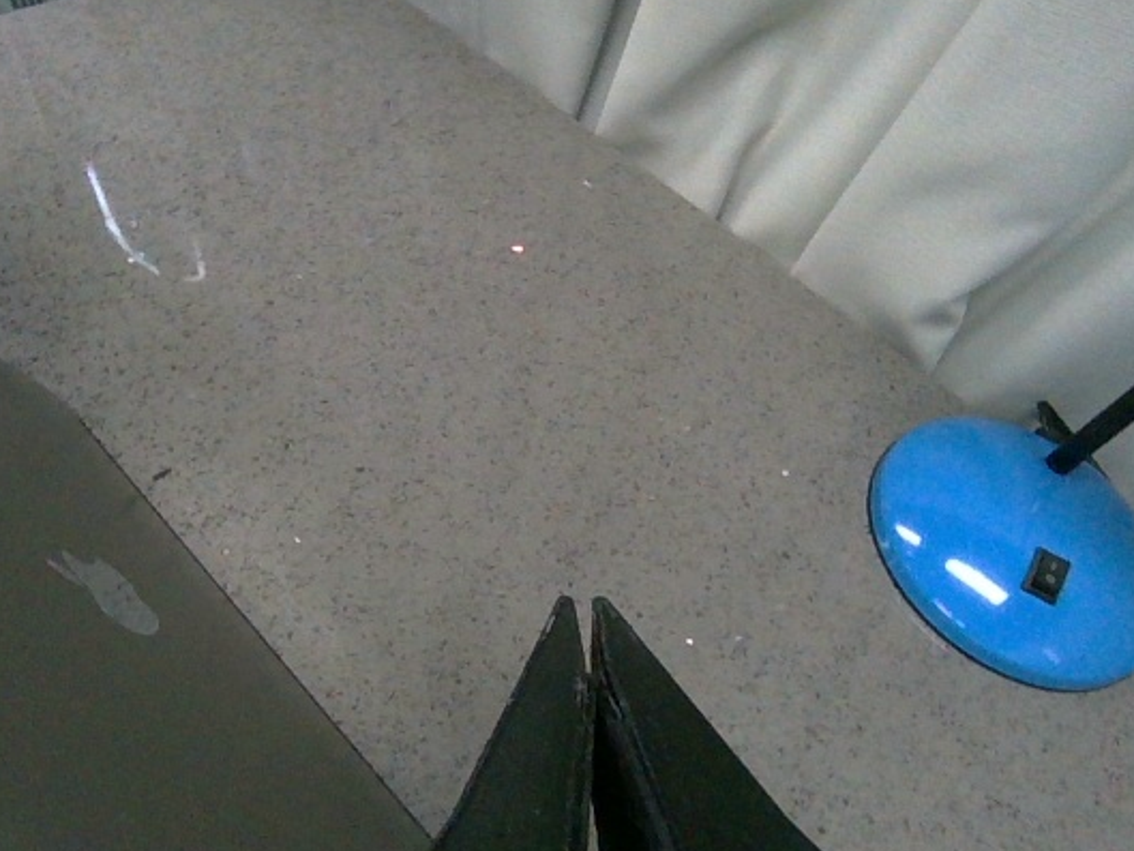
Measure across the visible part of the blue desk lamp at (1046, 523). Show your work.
Physical span ≈ 12.4 cm
Edge pixels: (1019, 427), (1093, 686)
Apparent span = √((1093 − 1019)² + (686 − 427)²) = 269 px
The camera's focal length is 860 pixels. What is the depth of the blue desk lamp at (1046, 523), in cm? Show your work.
Depth = focal length × physical span ÷ apparent span = 860 × 12.4 ÷ 269 = 39.6 cm
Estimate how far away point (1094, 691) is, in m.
0.360
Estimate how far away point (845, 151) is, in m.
0.447
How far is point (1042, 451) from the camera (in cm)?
40.1
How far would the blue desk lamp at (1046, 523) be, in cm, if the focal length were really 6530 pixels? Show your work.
Depth = focal length × physical span ÷ apparent span = 6530 × 12.4 ÷ 269 = 301.0 cm
